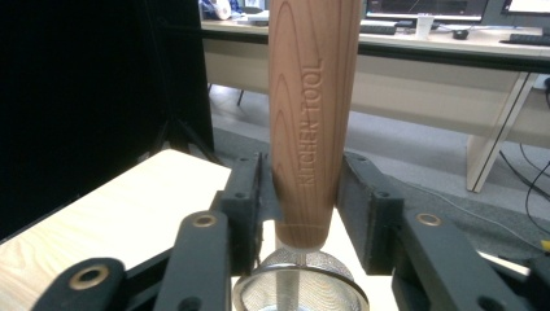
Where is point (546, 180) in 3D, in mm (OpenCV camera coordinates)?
(1446, 130, 1483)

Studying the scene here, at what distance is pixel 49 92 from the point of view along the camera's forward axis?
91.3 centimetres

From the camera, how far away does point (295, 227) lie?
3.92 inches

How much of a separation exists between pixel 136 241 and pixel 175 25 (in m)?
0.995

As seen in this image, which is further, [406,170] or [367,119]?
[367,119]

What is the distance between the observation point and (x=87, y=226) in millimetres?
476

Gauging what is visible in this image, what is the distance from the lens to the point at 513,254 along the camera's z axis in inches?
43.94

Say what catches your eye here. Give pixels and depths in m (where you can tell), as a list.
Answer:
- silver mesh strainer (298, 287)
- reddish-brown wooden handle (314, 97): 0.081 m

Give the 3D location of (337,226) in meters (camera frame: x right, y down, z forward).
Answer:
(0.107, 0.116, 0.469)

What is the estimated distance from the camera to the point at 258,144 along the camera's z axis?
1746 mm

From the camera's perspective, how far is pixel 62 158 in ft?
3.275

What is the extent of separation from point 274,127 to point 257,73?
1.529m

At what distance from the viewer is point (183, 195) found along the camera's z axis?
53.7cm

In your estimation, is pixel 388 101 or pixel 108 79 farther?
pixel 388 101

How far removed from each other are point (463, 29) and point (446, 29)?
7.1 cm

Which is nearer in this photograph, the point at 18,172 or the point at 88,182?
the point at 18,172

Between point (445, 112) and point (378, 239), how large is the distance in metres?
1.465

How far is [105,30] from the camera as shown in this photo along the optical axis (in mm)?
1022
